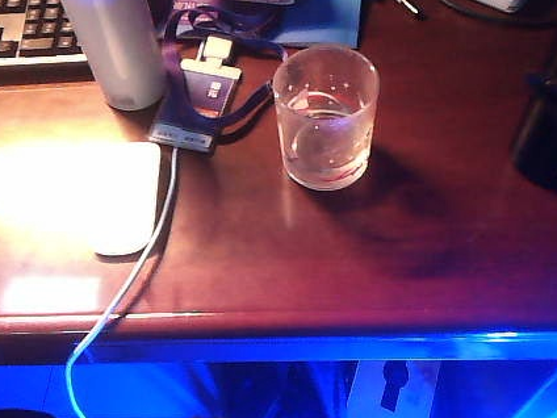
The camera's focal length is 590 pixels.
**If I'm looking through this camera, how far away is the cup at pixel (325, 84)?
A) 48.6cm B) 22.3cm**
A

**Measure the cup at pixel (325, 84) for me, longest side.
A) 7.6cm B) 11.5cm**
B

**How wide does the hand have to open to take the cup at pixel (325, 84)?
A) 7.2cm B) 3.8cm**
A

